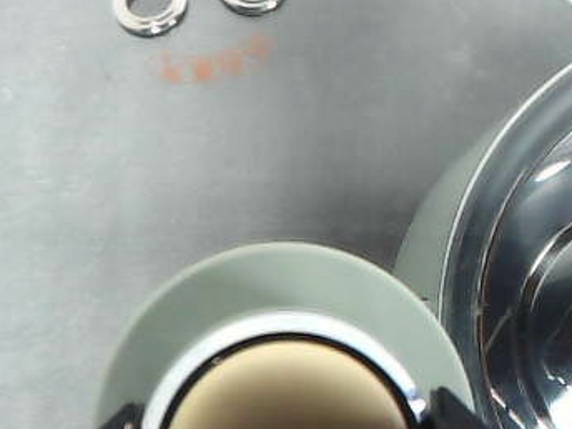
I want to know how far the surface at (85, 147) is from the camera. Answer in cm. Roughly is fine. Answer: 41cm
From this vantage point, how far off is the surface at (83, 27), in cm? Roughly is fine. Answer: 40cm
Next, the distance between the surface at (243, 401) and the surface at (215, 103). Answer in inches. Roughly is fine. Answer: 13in
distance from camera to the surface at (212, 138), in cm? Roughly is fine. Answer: 41cm
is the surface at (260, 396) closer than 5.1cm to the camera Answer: Nope
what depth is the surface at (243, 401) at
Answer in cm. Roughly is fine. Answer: 9cm
